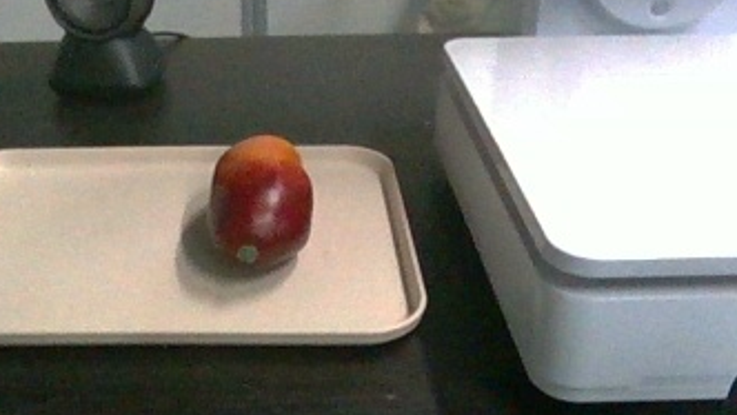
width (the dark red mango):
5.9 centimetres
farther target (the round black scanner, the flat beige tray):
the round black scanner
